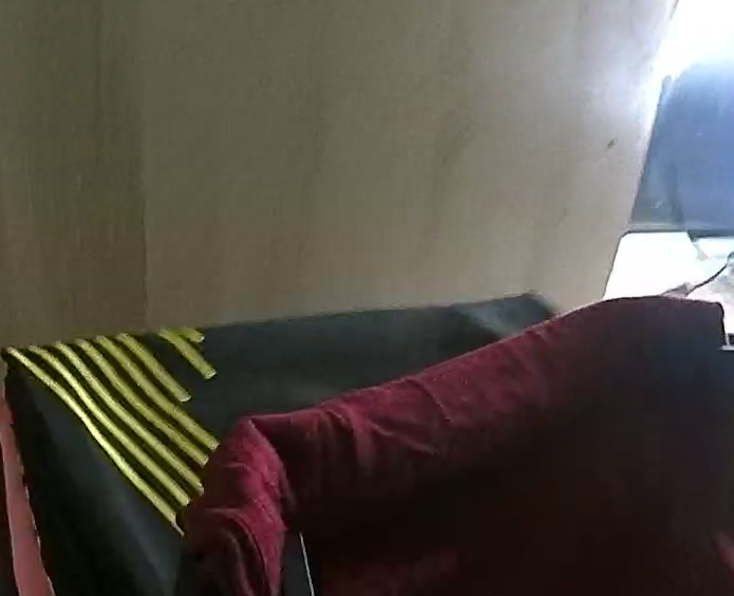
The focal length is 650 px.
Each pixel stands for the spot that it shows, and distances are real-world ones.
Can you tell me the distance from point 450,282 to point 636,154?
0.19m

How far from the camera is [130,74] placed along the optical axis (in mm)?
267

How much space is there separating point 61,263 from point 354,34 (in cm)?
18.6

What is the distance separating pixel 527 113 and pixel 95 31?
262 mm

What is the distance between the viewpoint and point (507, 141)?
0.40m

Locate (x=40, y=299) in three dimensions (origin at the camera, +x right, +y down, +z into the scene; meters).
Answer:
(-0.161, -0.002, 0.295)

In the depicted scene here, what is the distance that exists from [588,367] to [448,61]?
0.23 metres

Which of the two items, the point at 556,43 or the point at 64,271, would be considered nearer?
the point at 64,271

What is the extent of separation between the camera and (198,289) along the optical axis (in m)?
0.34

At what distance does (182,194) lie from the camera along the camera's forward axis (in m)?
0.31

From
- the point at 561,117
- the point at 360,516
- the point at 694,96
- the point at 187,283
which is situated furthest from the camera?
the point at 694,96

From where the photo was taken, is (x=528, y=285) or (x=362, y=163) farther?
(x=528, y=285)

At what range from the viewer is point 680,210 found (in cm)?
81.9

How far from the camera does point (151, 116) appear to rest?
28.2 cm

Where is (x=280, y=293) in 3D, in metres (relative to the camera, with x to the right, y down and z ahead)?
(-0.049, -0.003, 0.368)

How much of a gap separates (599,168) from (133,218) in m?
0.33

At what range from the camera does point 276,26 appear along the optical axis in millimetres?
291

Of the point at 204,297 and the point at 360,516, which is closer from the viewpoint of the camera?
the point at 360,516

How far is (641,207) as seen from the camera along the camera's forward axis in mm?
787

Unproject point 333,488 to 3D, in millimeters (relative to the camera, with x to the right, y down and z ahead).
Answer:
(-7, 42, 139)

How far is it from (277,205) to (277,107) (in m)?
0.05

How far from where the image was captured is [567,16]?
37.7 cm

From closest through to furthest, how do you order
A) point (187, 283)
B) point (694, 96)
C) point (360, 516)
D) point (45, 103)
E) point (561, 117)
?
point (360, 516) < point (45, 103) < point (187, 283) < point (561, 117) < point (694, 96)
